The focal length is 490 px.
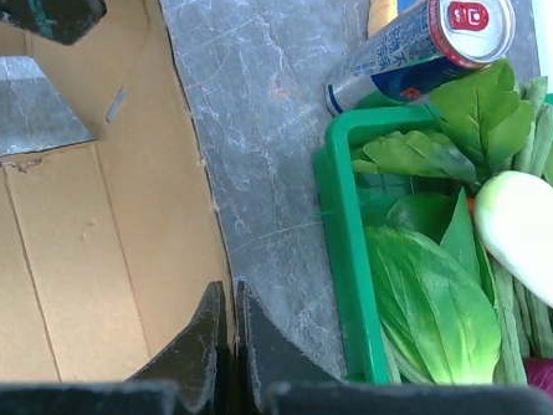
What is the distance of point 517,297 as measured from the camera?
15.61 inches

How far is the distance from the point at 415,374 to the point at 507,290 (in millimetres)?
92

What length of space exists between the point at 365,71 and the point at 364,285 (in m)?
0.141

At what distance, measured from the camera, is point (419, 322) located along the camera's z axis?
1.077 feet

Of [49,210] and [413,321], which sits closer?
[49,210]

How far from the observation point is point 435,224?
381 millimetres

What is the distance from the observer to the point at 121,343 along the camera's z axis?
12.12 inches

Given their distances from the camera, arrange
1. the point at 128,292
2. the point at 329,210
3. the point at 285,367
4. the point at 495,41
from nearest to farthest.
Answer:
1. the point at 285,367
2. the point at 495,41
3. the point at 128,292
4. the point at 329,210

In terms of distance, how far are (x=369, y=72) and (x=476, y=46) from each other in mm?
70

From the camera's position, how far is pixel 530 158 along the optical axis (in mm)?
358

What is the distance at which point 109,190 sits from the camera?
300 mm

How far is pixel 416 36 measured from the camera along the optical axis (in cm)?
28.4

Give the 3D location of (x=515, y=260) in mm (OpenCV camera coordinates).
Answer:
(157, 35, 332)

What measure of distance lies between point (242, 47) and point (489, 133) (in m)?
0.182

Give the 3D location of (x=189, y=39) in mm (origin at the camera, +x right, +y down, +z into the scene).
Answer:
(-64, -122, 356)

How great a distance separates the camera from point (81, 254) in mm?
305

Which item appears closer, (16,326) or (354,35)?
(16,326)

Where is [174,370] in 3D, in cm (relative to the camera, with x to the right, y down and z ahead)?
(-1.7, 2.8, 8.1)

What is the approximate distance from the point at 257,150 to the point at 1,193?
0.178 metres

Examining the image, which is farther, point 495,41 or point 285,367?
point 495,41

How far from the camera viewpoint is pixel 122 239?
30.2cm

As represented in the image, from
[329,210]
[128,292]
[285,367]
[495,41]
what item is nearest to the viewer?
[285,367]

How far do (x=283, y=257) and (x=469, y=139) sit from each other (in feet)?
0.492
